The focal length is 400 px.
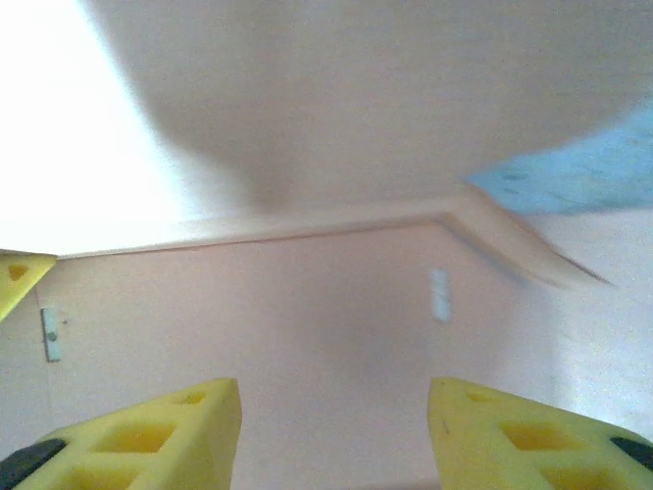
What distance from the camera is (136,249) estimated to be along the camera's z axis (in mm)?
143

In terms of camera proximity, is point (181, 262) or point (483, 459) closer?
point (483, 459)

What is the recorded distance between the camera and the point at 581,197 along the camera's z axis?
15.1 cm

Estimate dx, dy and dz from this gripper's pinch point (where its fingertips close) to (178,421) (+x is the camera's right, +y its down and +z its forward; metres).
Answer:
(-0.028, -0.004, -0.023)

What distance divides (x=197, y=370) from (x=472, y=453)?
11.0cm

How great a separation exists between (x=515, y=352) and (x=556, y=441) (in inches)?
3.58

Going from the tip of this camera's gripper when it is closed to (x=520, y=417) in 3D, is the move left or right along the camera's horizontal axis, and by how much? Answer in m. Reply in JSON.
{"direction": "right", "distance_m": 0.033}

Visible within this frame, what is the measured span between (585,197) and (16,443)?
0.233 m

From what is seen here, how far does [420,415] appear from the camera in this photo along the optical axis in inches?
5.98

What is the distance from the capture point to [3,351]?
0.146 metres

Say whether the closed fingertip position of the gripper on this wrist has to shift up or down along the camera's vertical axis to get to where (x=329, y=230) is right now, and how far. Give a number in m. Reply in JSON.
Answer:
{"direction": "up", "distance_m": 0.042}

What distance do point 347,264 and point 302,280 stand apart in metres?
0.018

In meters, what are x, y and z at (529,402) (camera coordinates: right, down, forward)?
(0.038, 0.029, 0.075)

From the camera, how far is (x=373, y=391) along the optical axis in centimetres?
15.1

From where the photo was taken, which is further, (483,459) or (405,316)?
(405,316)

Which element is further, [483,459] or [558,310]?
[558,310]

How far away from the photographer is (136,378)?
0.148m

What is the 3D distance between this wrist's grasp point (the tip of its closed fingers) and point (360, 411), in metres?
0.065

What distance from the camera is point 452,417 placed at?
7.8 centimetres

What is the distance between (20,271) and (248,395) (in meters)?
0.087

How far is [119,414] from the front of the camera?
0.237 ft

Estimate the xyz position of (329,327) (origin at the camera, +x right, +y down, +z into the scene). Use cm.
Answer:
(0.0, 2.9, 14.9)

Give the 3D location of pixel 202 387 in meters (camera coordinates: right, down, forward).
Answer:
(-0.027, 0.029, 0.085)

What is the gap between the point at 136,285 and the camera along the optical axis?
0.482ft

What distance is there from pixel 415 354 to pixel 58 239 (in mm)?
129
